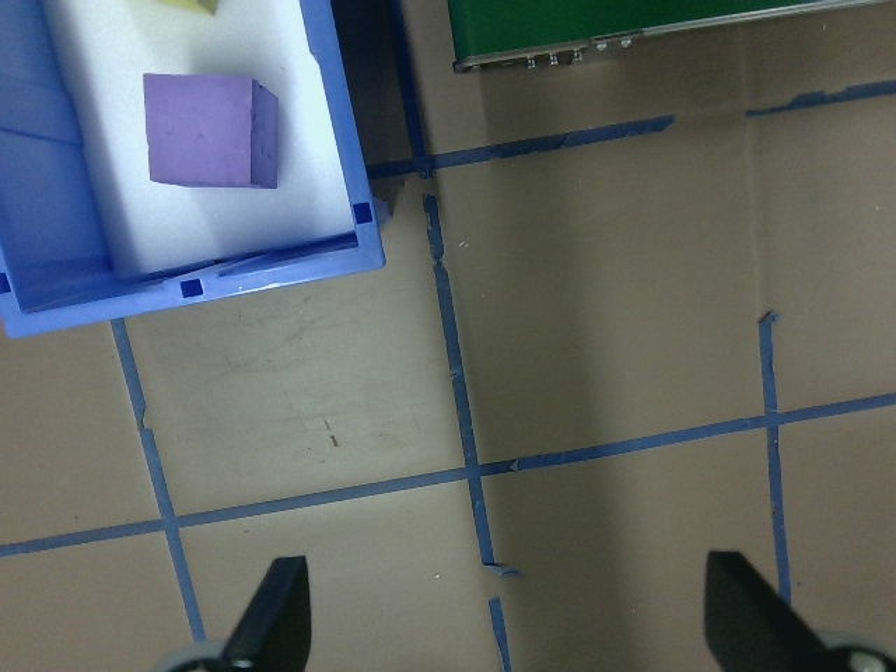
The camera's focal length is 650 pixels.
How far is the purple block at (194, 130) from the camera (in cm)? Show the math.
Physical span: about 7.6 cm
Endpoints: (147, 130), (276, 132)
Apparent span = sqrt((276 - 147)^2 + (132 - 130)^2) = 129 px
Depth = focal length * physical span / apparent span = 650 * 7.6 / 129 = 38.3 cm
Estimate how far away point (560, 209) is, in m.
0.475
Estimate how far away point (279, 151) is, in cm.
43.2
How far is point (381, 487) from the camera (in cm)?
51.3
